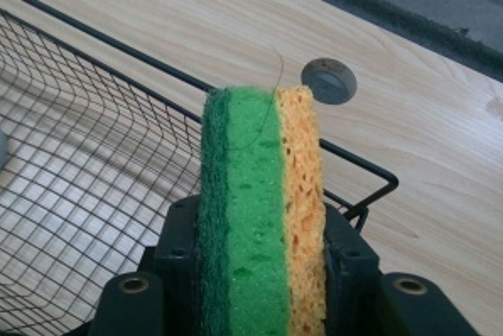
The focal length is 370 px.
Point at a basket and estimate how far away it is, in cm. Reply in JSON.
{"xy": [16, 257], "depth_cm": 24.6}
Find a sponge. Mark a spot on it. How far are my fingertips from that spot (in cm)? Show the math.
Where the fingertips would meet: pixel (246, 223), depth ≈ 11.2 cm
Sponge: pixel (260, 215), depth ≈ 7.2 cm
Ahead = object depth − fingertip depth = 7.2 − 11.2 = -4.0 cm
Right of the fingertips ≈ 0.0 cm
Down from the fingertips ≈ -0.4 cm
Distance = √(ahead² + right² + down²) = √((-4.0)² + 0.0² + (-0.4)²) = 4.0 cm
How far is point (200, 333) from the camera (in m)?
0.078
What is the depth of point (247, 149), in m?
0.075
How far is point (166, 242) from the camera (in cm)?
8.1
